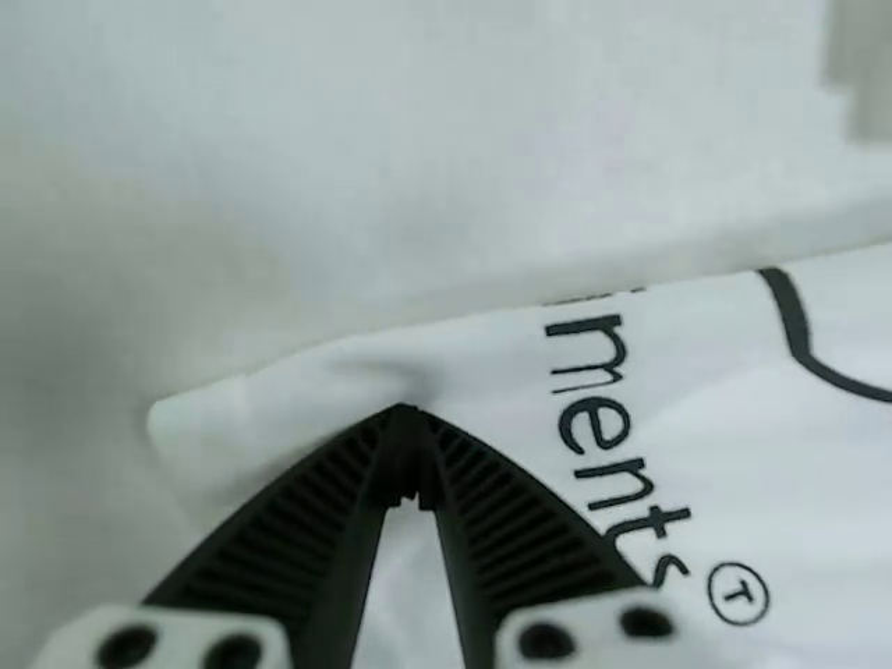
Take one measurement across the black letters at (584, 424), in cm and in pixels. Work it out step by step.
Real size ≈ 1.5 cm
Edge pixels: (559, 429), (629, 418)
Size in pixels = sqrt((629 - 559)^2 + (429 - 418)^2) = 71 px
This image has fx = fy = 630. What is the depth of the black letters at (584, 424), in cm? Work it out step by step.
Distance from the camera = focal length * real size / size in pixels = 630 * 1.5 / 71 = 13.3 cm
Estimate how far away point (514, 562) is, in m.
0.089
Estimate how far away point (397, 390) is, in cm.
12.5
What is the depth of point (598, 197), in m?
0.106
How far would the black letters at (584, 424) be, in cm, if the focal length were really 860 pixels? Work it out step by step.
Distance from the camera = focal length * real size / size in pixels = 860 * 1.5 / 71 = 18.2 cm
